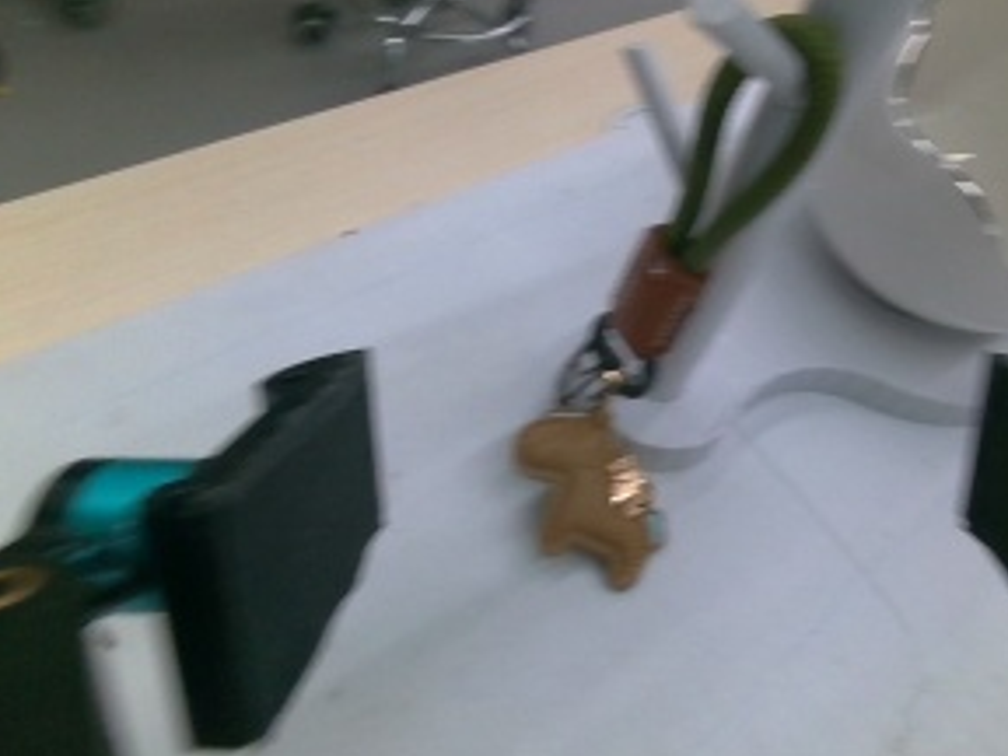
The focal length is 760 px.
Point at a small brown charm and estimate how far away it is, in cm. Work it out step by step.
Pixel: (600, 523)
Edges: (568, 413), (617, 588)
Apparent span = sqrt((617 - 568)**2 + (588 - 413)**2) = 182 px
True span ~ 5.5 cm
Depth = focal length * true span / apparent span = 760 * 5.5 / 182 = 23.0 cm
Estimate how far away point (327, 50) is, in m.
1.262
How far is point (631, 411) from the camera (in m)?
0.247
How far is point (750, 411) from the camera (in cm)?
27.5
